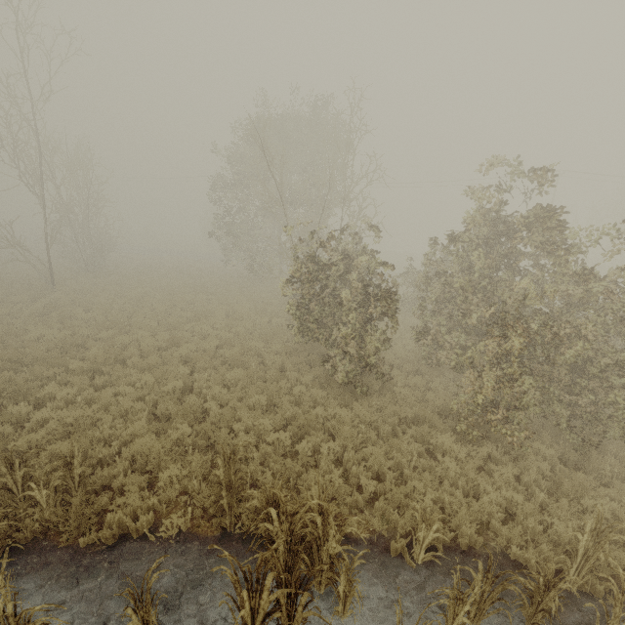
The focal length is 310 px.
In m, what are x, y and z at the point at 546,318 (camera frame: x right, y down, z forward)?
(5.57, 0.15, 7.45)

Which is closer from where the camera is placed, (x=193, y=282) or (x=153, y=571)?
(x=153, y=571)

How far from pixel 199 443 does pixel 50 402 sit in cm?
441

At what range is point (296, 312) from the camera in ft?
32.5

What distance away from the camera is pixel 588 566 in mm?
4691

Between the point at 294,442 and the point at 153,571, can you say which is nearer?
the point at 153,571

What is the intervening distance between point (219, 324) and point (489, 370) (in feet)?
37.5

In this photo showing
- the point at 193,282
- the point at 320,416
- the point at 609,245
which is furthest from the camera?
the point at 609,245

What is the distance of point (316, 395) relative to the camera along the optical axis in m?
9.41

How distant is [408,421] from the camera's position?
898 centimetres

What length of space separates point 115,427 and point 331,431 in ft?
17.8

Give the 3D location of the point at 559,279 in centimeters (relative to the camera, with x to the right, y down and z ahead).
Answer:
(673, -89, 853)

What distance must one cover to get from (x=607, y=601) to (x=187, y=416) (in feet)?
28.6

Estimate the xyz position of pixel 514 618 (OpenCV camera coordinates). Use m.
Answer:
(2.99, 4.55, 4.64)

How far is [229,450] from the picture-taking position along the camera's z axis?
7.17 metres

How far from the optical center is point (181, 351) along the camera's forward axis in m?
11.6

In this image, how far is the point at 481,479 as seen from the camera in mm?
6512

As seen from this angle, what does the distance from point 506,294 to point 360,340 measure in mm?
4410

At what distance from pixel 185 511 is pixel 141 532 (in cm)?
75

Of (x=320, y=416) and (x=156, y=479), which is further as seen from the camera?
(x=320, y=416)

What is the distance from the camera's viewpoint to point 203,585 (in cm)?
482

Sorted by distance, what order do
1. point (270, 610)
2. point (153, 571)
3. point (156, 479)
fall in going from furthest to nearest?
point (156, 479)
point (153, 571)
point (270, 610)
